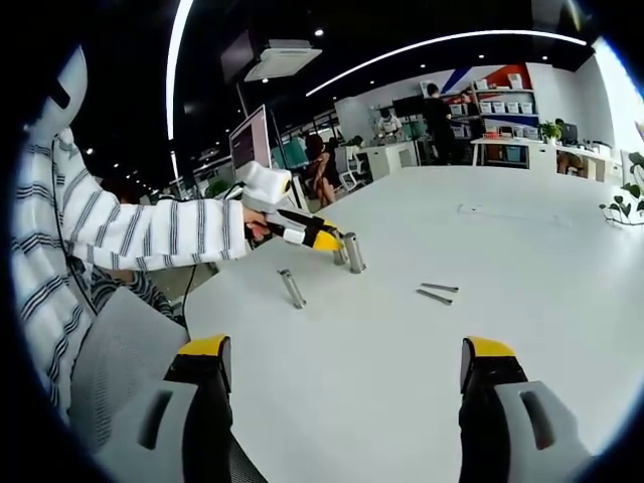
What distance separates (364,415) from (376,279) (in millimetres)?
202

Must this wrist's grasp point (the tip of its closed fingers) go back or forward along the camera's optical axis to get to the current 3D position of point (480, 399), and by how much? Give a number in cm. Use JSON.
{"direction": "back", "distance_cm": 7.7}

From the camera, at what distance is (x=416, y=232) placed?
0.406 metres

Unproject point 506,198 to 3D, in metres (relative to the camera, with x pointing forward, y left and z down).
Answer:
(0.427, -0.459, -0.128)

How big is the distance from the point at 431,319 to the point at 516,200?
458mm

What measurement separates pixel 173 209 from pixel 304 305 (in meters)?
0.261

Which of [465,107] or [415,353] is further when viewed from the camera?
[465,107]

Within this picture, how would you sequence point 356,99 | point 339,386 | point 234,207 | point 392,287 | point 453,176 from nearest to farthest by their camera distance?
point 339,386 < point 392,287 < point 234,207 < point 453,176 < point 356,99

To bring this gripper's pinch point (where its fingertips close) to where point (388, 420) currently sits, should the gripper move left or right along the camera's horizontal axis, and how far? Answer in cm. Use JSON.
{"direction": "right", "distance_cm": 4.1}

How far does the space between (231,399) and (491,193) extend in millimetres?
718

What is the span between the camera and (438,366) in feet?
0.533

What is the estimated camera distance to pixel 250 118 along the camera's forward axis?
2.116 ft

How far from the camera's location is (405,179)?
2.693 feet

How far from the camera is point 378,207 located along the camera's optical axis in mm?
593

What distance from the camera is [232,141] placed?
2.603 feet

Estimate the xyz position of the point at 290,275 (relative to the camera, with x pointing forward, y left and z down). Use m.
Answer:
(0.279, 0.060, 0.038)

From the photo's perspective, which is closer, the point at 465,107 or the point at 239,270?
the point at 239,270

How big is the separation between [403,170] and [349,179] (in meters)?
1.680

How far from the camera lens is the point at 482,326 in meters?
0.180

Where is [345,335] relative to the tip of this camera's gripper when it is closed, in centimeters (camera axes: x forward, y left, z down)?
(10.9, -0.8, 4.2)

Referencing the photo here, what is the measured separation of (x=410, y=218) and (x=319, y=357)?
37.0 cm

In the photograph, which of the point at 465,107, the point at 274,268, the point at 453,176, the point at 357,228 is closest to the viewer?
the point at 274,268

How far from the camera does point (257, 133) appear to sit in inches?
25.05

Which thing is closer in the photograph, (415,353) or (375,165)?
(415,353)

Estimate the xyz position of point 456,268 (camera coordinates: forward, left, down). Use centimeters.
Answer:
(27.7, -17.7, 3.2)

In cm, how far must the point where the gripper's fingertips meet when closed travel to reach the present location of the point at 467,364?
7.7

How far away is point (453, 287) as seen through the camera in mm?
245
